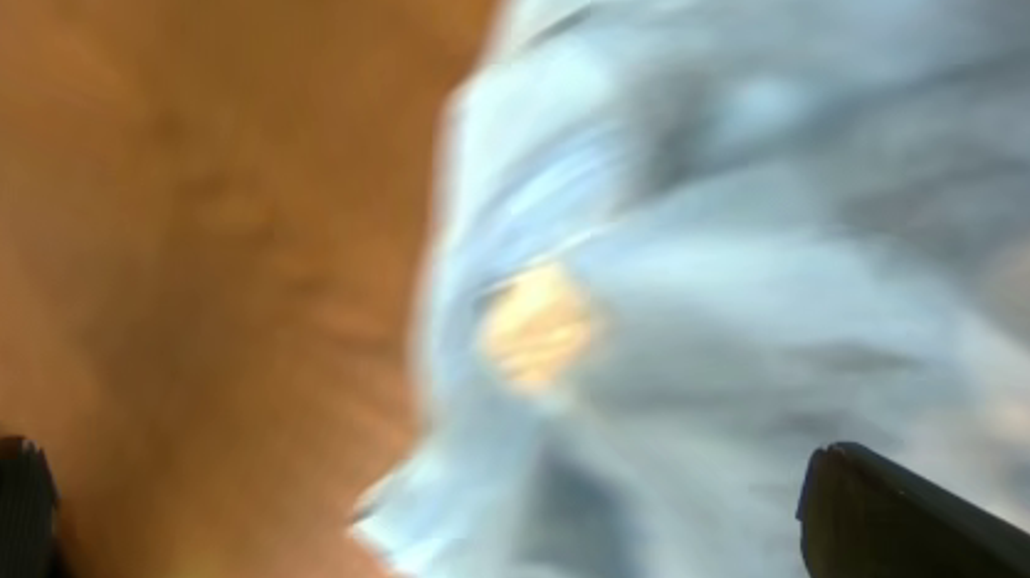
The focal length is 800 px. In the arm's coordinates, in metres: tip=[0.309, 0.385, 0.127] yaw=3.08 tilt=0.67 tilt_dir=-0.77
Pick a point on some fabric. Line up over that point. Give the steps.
Fabric: at (831, 188)
Going straight down, the gripper lands at: (692, 320)
Error right in the picture ~ 0.032 m
Error up in the picture ~ 0.035 m
Picture right, in the arm's axes = (cos(yaw), sin(yaw)) = (cos(3.08), sin(3.08)) = (-0.998, 0.062)
Picture up, in the arm's axes = (-sin(yaw), cos(yaw)) = (-0.062, -0.998)
Move = error right * picture right + error up * picture up = 0.032 * (-0.998, 0.062) + 0.035 * (-0.062, -0.998) = (-0.034, -0.033) m
New position = tip + move = (0.309, 0.385) + (-0.034, -0.033) = (0.275, 0.352) m
Length of the move = sqrt((-0.034)**2 + (-0.033)**2) = 0.047 m
Lined up to begin with (within 0.02 m)? 0.047 >= 0.02, so no
